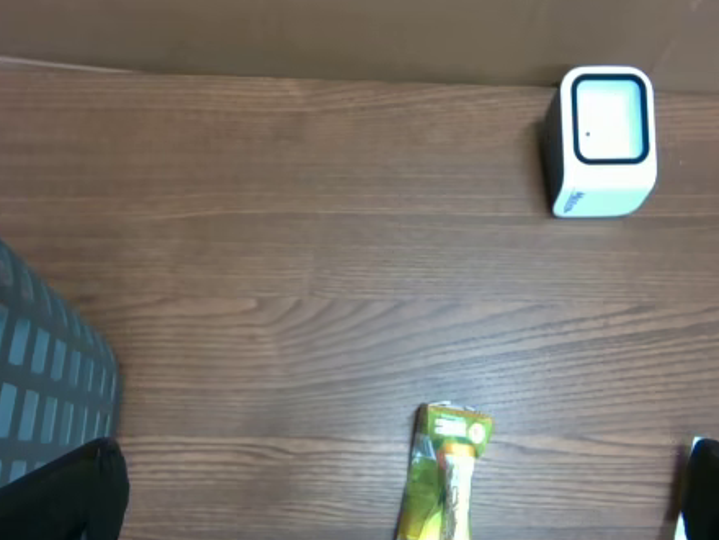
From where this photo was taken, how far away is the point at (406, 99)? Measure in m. 0.577 m
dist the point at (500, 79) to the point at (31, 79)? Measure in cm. 50.5 cm
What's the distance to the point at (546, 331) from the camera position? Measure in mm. 479 mm
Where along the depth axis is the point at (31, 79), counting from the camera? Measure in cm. 59.0 cm
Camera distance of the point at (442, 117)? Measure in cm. 56.8 cm
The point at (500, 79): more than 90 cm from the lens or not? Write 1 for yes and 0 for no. 0
